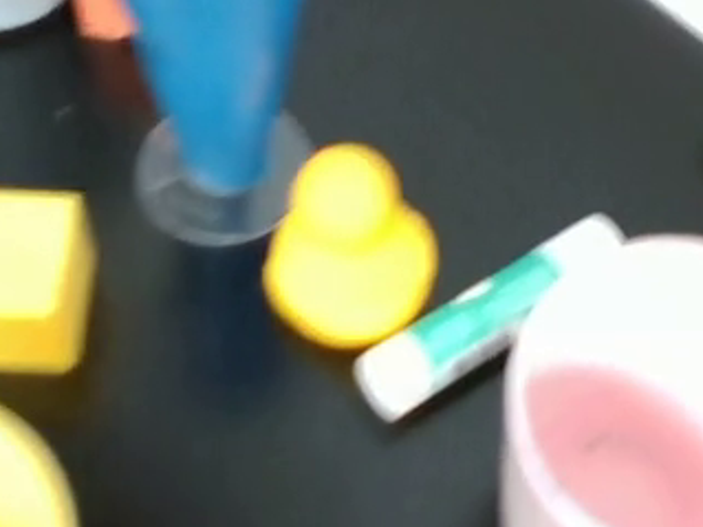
Depth to the spot at (23,82), please. 45.3 centimeters.
i need the depth for the spot at (269,217) 43.0 centimeters.
The spot at (397,420) and the spot at (607,312): which one is nearer to the camera? The spot at (607,312).
Depth to the spot at (556,3), please. 47.2 centimeters.
Given 20 centimeters, is the spot at (624,192) nearer the camera than that? Yes or no? No.
Say whether the spot at (402,98) is located less than 80 centimeters from the camera that shot this. Yes or no? Yes.
Based on this photo, what's the distance between the spot at (624,192) and the spot at (23,82)? 20.4 centimeters.
